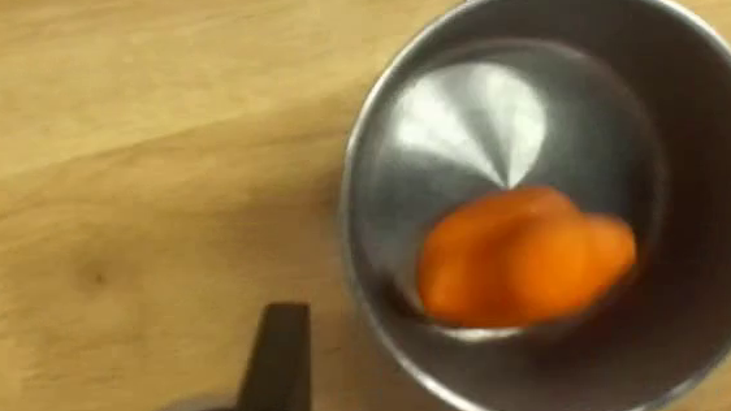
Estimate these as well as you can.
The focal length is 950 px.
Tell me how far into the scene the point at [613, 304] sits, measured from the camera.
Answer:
25.5 centimeters.
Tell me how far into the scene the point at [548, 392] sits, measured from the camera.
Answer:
21.8 centimeters.
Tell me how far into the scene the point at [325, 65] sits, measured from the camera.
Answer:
25.8 centimeters.
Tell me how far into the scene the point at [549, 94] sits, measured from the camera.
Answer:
25.8 centimeters.
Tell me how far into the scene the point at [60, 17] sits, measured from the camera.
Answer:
25.3 centimeters.
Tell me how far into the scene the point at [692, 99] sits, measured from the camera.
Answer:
22.1 centimeters.
